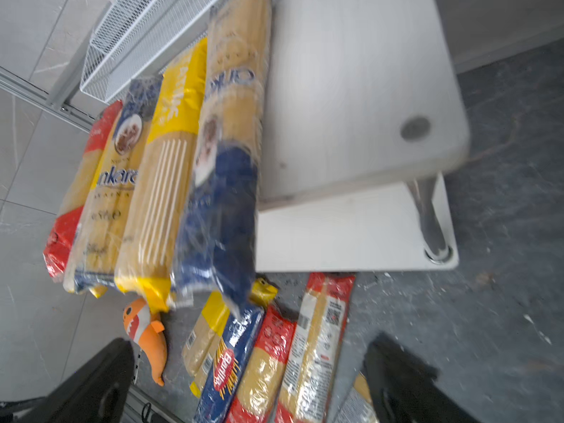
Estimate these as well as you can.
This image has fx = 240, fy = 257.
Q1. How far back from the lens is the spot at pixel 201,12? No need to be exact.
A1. Estimated at 291 millimeters.

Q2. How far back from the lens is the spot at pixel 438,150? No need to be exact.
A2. Estimated at 126 millimeters.

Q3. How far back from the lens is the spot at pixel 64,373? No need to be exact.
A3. Estimated at 607 millimeters.

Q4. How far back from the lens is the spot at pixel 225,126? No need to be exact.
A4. Estimated at 168 millimeters.

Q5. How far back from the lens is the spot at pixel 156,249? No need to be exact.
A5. Estimated at 183 millimeters.

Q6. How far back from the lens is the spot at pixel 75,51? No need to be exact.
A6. Estimated at 481 millimeters.

